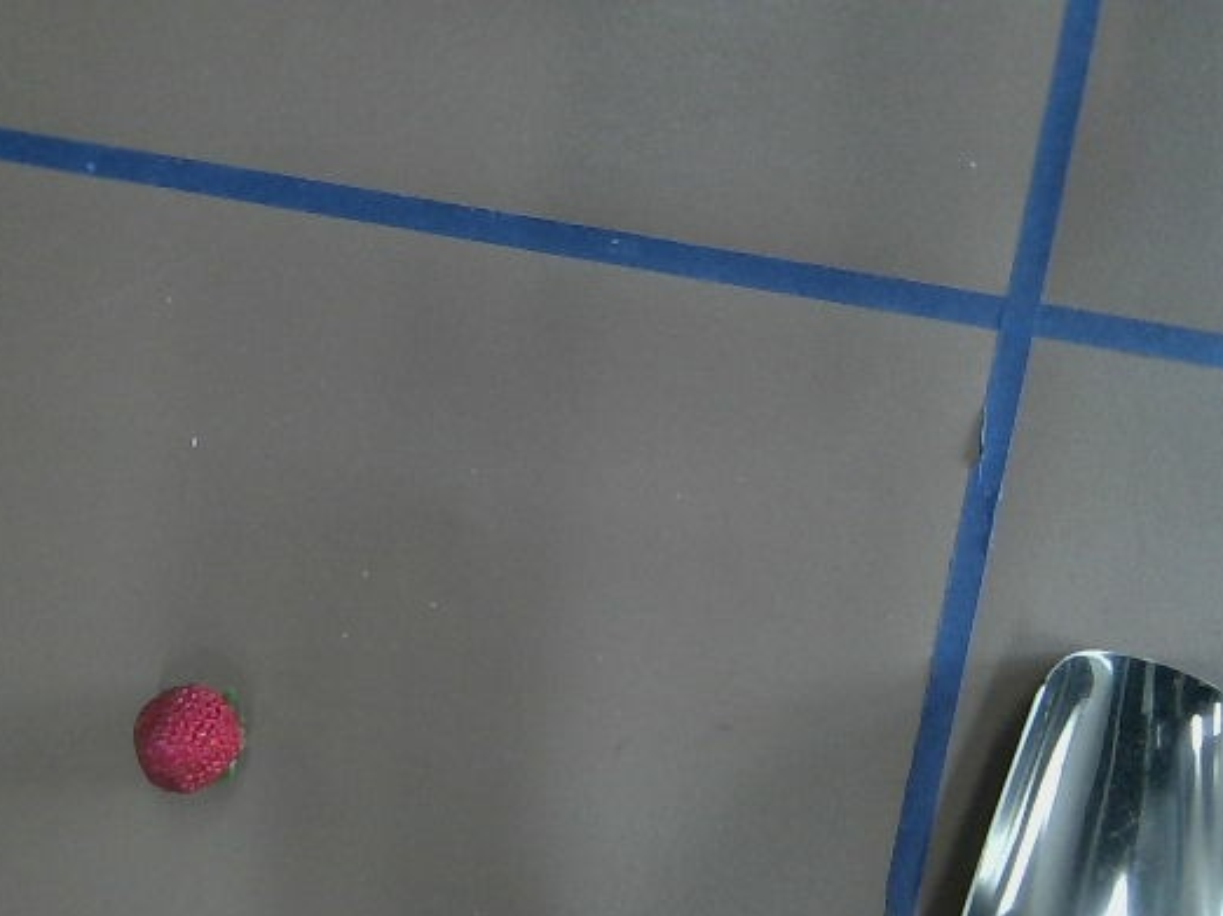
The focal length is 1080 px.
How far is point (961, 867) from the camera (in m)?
0.329
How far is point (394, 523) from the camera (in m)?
0.333
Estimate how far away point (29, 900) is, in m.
0.344
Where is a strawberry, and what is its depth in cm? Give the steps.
Location: (188, 732)
Opposite edges: (165, 691), (210, 781)
Size in the image = sqrt((210 - 165)**2 + (781 - 691)**2) = 101 px
Actual size ~ 3.0 cm
Distance from the camera = focal length * actual size / size in the image = 1080 * 3.0 / 101 = 32.1 cm
